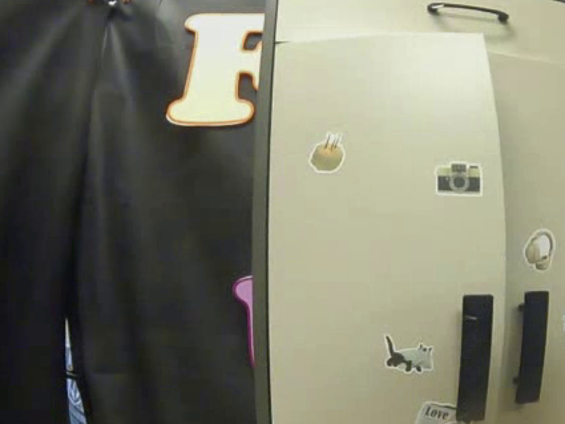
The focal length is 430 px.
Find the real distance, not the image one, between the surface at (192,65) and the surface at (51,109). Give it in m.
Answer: About 0.306 meters
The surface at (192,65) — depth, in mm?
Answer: About 839 millimeters
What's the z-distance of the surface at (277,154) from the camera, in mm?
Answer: About 447 millimeters
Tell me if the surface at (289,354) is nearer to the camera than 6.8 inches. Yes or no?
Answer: No
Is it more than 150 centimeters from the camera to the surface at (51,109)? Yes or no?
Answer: No
